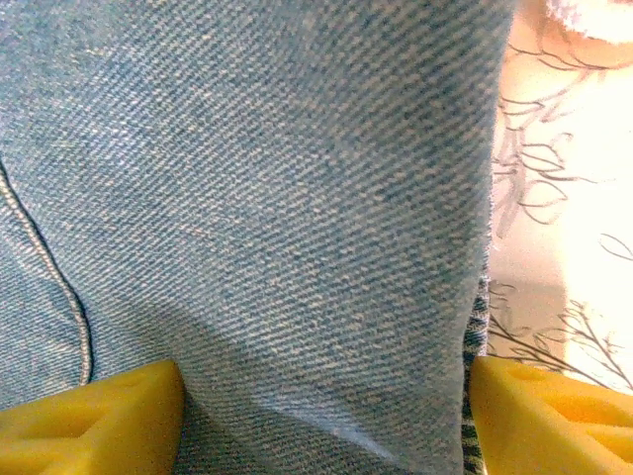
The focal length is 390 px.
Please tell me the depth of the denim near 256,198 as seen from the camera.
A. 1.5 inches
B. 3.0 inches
B.
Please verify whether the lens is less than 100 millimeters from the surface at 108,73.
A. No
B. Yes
B.
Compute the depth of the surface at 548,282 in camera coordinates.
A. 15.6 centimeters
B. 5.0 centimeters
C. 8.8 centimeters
C.
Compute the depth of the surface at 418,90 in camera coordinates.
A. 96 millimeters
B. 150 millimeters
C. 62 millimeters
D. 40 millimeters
C.
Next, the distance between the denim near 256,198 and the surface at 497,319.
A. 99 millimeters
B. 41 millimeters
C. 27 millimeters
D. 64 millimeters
D.
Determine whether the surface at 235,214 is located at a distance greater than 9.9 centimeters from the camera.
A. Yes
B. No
B.
